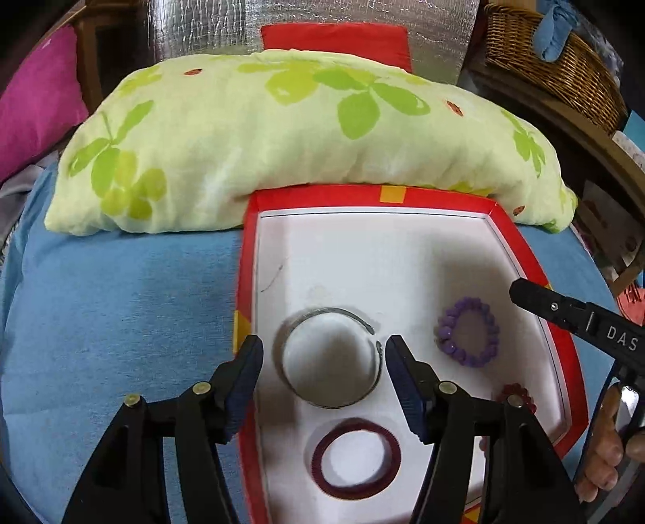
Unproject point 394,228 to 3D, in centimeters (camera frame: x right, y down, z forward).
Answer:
(6.4, -4.3, 21.1)

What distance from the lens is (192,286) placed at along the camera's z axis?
0.173m

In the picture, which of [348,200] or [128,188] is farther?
[348,200]

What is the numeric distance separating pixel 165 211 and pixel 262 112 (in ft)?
0.347

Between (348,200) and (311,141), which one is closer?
(311,141)

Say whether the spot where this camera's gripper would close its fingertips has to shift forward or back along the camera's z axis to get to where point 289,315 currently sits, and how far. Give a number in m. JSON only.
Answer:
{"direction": "forward", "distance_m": 0.029}

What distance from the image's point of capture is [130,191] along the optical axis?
13.6 centimetres

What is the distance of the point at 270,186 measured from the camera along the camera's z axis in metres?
0.178

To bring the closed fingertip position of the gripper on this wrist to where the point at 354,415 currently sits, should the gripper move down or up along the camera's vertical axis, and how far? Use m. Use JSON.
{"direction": "down", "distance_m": 0.045}

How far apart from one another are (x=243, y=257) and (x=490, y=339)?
0.622 ft

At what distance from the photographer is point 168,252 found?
19.0cm

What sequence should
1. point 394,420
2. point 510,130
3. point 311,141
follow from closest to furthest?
point 394,420
point 311,141
point 510,130

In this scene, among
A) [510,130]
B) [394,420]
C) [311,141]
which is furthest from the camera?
[510,130]

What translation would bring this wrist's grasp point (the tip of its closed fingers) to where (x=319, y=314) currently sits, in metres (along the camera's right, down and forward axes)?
(-0.002, -0.010, 0.030)

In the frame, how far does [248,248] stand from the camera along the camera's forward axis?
16.7cm

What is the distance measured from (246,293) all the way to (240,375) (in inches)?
2.75

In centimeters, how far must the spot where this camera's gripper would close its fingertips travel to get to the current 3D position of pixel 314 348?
2.0

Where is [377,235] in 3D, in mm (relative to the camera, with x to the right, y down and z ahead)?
(47, -35, 205)

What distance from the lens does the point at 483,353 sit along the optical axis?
0.480ft

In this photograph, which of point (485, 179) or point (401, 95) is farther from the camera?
point (485, 179)

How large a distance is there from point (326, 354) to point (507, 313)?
16.3 cm

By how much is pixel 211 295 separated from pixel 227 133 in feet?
0.381

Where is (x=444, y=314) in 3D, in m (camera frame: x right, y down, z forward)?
(0.091, 0.028, 0.166)

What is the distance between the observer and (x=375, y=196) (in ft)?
0.698

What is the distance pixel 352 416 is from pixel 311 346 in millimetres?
51

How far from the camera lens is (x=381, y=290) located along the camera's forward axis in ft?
0.573

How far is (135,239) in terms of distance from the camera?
0.645 ft
